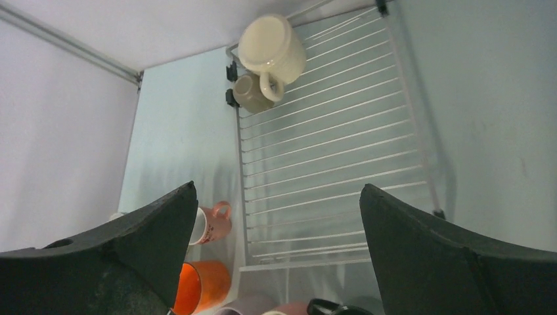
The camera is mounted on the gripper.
The spot at (375, 174) is how far from the camera? 46.1 centimeters
Estimate depth: the spot at (150, 31). 66.1 centimeters
Give me the range from the camera to the spot at (125, 31). 67.1 centimeters
Where along the depth axis is the spot at (416, 147), counting from the camera? 44.2 centimeters
How far is the spot at (79, 267) from me, looking through this camera? 6.2 centimeters
depth of the spot at (541, 113) 37.7 centimeters
